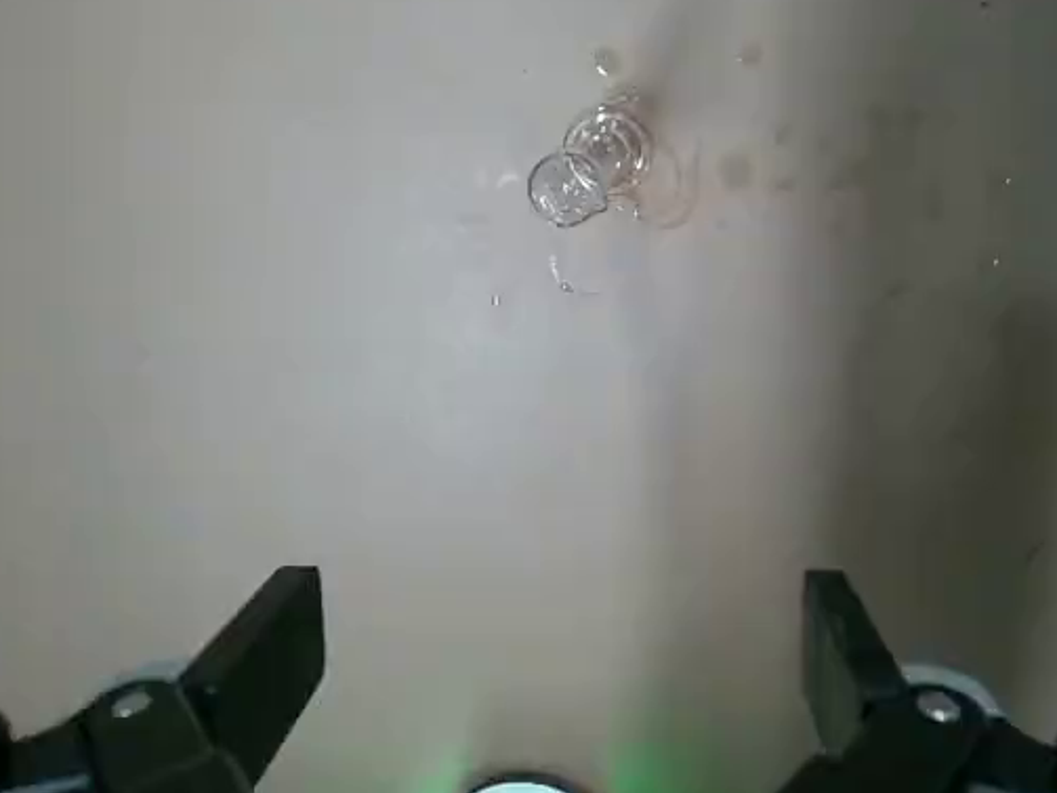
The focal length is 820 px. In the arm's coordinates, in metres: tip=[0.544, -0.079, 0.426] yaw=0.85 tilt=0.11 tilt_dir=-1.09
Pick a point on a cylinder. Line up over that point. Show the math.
Cylinder: at (591, 165)
Going straight down, the gripper lands at: (634, 246)
Gap right in the image ≈ -0.030 m
Gap up in the image ≈ 0.056 m
Image right, in the arm's axes = (cos(yaw), sin(yaw)) = (cos(0.85), sin(0.85)) = (0.660, 0.751)
Image up, in the arm's axes = (-sin(yaw), cos(yaw)) = (-0.751, 0.660)
Move = gap right × image right + gap up × image up = -0.030 × (0.660, 0.751) + 0.056 × (-0.751, 0.660) = (-0.062, 0.014) m
Goal = tip + move = (0.544, -0.079) + (-0.062, 0.014) = (0.482, -0.065) m
Length of the move = √((-0.062)² + 0.014²) = 0.064 m
Lined up already (within 0.02 m)? 0.064 ≥ 0.02, so no
